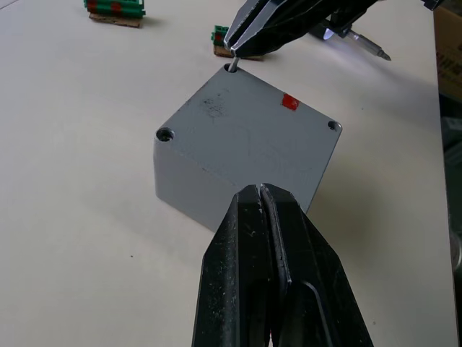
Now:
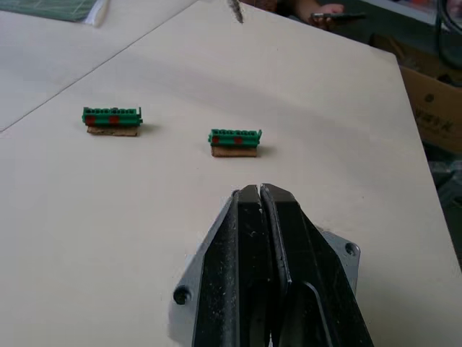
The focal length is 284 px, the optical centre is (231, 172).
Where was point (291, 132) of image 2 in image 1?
[300, 44]
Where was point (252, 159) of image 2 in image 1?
[255, 62]
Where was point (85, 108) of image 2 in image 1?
out of view
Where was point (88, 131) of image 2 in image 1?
[90, 16]
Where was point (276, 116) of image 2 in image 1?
hidden
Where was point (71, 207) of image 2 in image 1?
[71, 83]
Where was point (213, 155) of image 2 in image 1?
[215, 53]
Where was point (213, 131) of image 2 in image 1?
[216, 27]
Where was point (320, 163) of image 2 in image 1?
[324, 76]
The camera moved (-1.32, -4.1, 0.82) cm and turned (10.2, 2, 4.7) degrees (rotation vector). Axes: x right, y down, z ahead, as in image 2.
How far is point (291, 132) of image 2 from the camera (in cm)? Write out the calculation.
Same point in image 1: (300, 44)
Lens distortion: small
Corrected for the turn = (300, 44) rotated by (-10.2, -2, -4.7) degrees = (278, 97)
Shift in y = 97 - 132 = -35 px
Pixels from centre = 97 - 172 = -75 px
Depth = (focal length * move down - pixels from centre * move ahead) / shift = (284 * (-4.1) - (-75) * 0.82) / (-35) = (-1164.4 - (-61.5)) / (-35) = -1102.9 / (-35) = 31.5 cm
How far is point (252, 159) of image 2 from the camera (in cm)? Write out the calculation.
Same point in image 1: (255, 62)
Lens distortion: small
Corrected for the turn = (255, 62) rotated by (-10.2, -2, -4.7) degrees = (237, 116)
Shift in y = 116 - 159 = -43 px
Pixels from centre = 116 - 172 = -56 px
Depth = (focal length * move down - pixels from centre * move ahead) / shift = (284 * (-4.1) - (-56) * 0.82) / (-43) = (-1164.4 - (-45.92)) / (-43) = -1118.48 / (-43) = 26.0 cm
